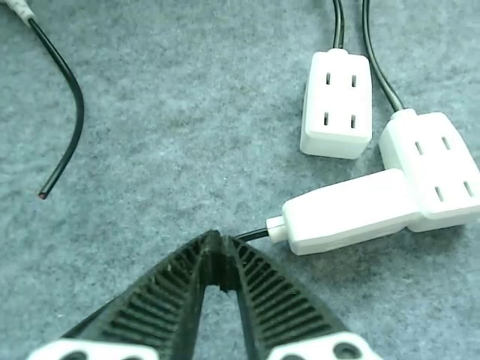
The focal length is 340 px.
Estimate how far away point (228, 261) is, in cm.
11.1
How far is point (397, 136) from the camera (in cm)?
14.9
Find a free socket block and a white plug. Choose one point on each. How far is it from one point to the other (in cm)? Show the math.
Free socket block: pixel (334, 105), depth: about 15.3 cm
White plug: pixel (349, 214), depth: about 12.8 cm
Difference across the image: about 4.7 cm
Depth difference = 15.3 - 12.8 = 2.5 cm
Total distance = sqrt(difference across the image^2 + depth difference^2) = sqrt(4.7^2 + 2.5^2) = 5.3 cm
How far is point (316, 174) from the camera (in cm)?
16.3
